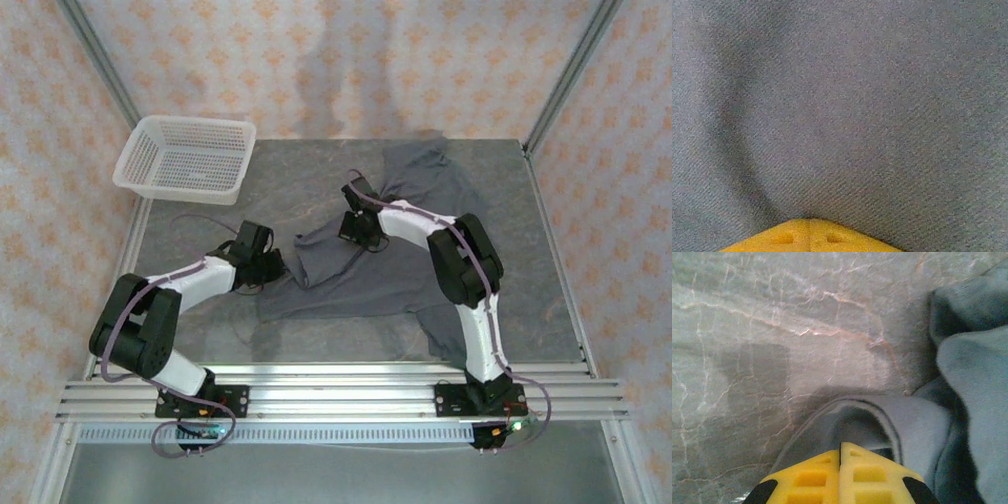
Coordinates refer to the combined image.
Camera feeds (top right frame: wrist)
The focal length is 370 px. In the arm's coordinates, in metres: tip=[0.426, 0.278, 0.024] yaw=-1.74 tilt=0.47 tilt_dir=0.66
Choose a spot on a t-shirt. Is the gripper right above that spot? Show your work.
T-shirt: pixel (884, 44)
Where the gripper would land: (816, 233)
Error right in the picture ≈ 0.016 m
Error up in the picture ≈ 0.047 m
Picture right, in the arm's axes = (cos(yaw), sin(yaw)) = (cos(-1.74), sin(-1.74)) = (-0.168, -0.986)
Picture up, in the arm's axes = (-sin(yaw), cos(yaw)) = (0.986, -0.168)
Move = error right × picture right + error up × picture up = 0.016 × (-0.168, -0.986) + 0.047 × (0.986, -0.168) = (0.044, -0.024) m
Goal = tip + move = (0.426, 0.278) + (0.044, -0.024) = (0.470, 0.254) m
Distance to move = √(0.044² + (-0.024)²) = 0.050 m
Lined up (within 0.02 m)? 0.050 ≥ 0.02, so no
